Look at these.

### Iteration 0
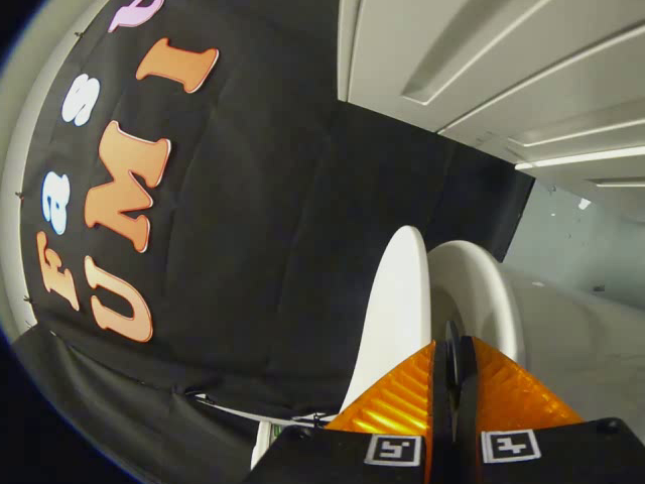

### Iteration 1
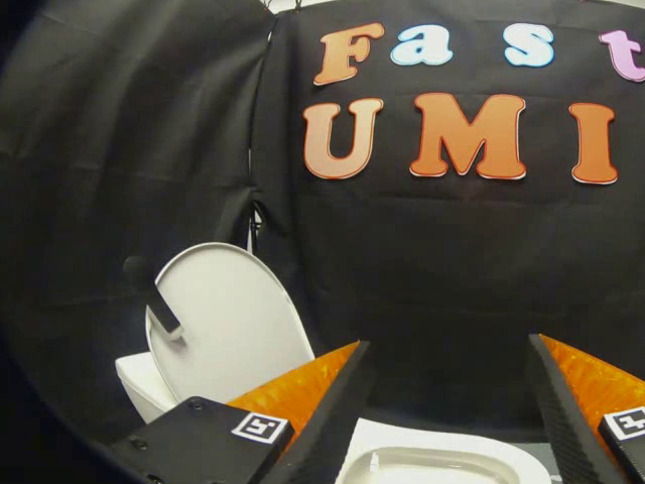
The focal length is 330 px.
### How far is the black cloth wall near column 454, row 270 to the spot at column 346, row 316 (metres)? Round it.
about 0.51 meters

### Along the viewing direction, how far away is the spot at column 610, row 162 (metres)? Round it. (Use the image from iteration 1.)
about 0.76 meters

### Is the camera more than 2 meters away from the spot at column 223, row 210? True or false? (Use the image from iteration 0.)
false

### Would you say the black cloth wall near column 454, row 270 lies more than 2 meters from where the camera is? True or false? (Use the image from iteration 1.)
false

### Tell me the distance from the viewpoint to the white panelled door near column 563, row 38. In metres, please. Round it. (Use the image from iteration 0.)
about 0.09 meters

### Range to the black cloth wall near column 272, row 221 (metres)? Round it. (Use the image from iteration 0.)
about 1.05 meters

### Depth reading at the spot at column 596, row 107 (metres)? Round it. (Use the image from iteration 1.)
about 0.75 meters

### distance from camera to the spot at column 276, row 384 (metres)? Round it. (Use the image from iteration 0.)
about 1.30 meters

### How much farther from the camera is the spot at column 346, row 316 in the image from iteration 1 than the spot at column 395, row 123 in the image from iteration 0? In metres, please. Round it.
0.38 meters

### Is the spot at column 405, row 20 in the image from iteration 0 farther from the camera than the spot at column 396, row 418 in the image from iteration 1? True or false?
false

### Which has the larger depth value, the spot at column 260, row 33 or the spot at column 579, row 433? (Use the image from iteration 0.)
the spot at column 260, row 33

